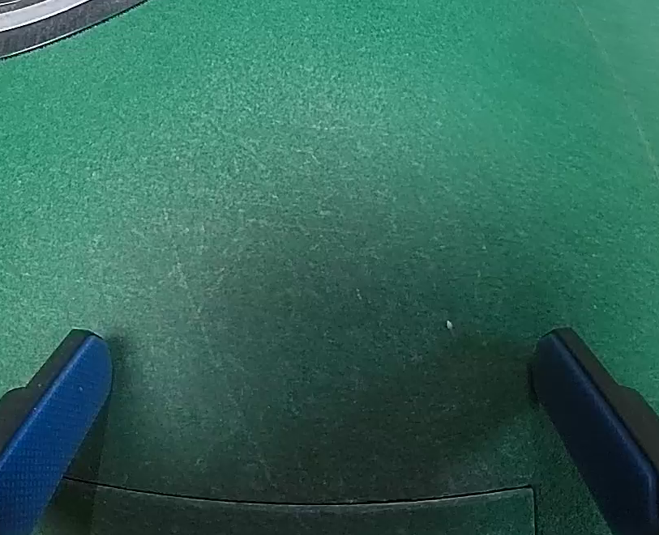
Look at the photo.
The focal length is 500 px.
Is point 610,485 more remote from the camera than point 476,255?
nope
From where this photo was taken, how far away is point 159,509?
102 millimeters
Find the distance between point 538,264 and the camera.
130 millimeters
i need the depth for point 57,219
138 millimeters
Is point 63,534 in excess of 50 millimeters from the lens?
yep
